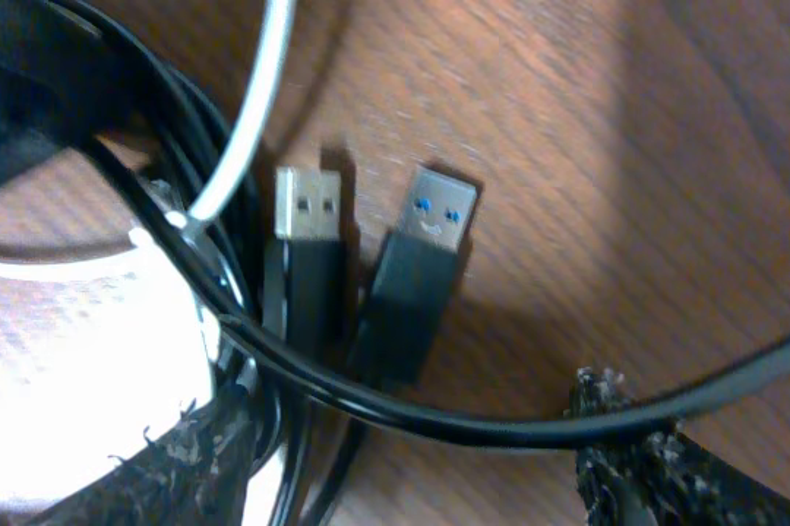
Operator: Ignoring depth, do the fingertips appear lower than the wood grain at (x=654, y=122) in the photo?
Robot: Yes.
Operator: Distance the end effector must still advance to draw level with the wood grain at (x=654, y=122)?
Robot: 0.9in.
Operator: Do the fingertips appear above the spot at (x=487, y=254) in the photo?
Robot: No.
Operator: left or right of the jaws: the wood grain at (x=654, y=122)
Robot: Right.
